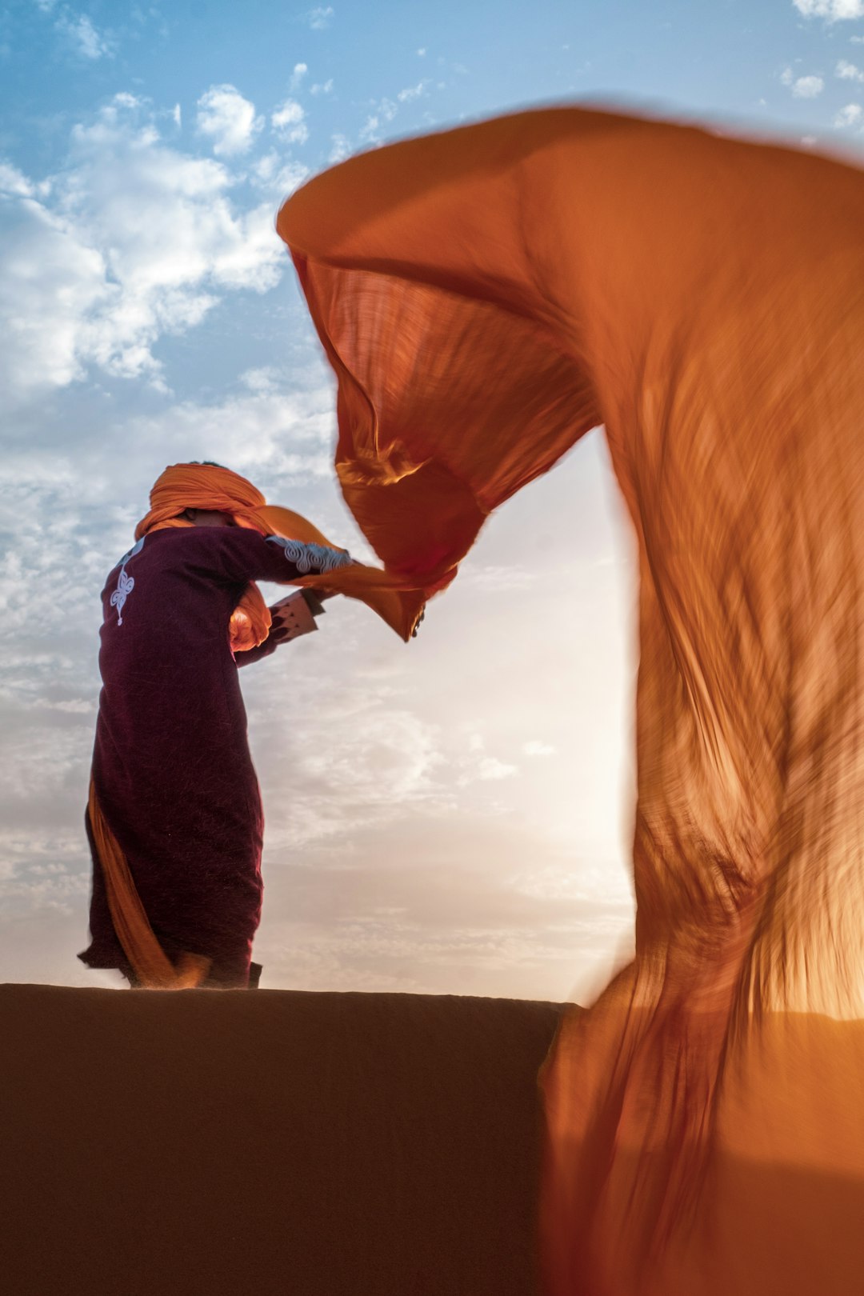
<question>Could you work out the distance between the robe sleeve at (265, 558) and the maroon robe at (183, 740) (feet)? Leave out the unit.</question>
<answer>2.1</answer>
<question>Would you mind estimating how wide the maroon robe is (feet)? Leave out the unit.</question>
<answer>1.5</answer>
<question>I'd like the distance from the camera to the robe sleeve at (265, 558). I need it in feet. Leave out the unit.</question>
<answer>15.6</answer>
<question>Please tell me the depth of the maroon robe as seen from the camera. I need it in feet. Leave out the unit.</question>
<answer>14.9</answer>
<question>how long is the maroon robe
I need it in feet. Leave out the unit.</question>
<answer>4.3</answer>
